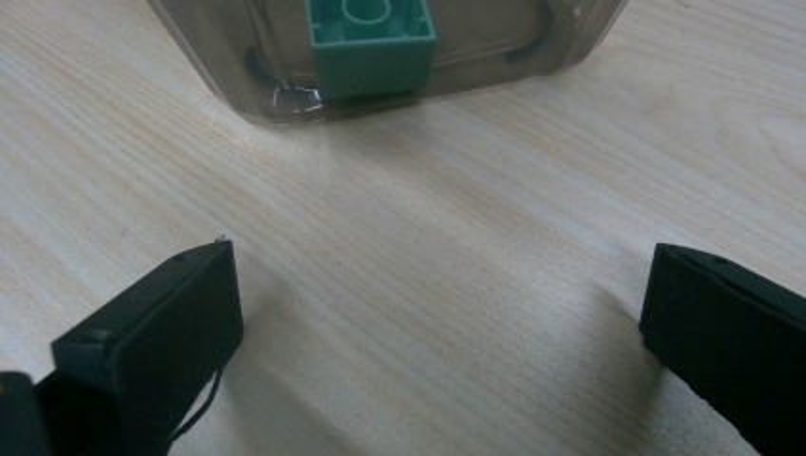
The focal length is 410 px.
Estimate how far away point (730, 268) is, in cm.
7.0
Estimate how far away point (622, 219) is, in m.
0.110
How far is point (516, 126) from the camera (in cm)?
12.4
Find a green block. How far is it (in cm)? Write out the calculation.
Position in the image: (373, 35)
Edges: (314, 49), (432, 49)
Apparent span = 432 - 314 = 118 px
Real span ≈ 3.0 cm
Depth = focal length * real span / apparent span = 410 * 3.0 / 118 = 10.4 cm
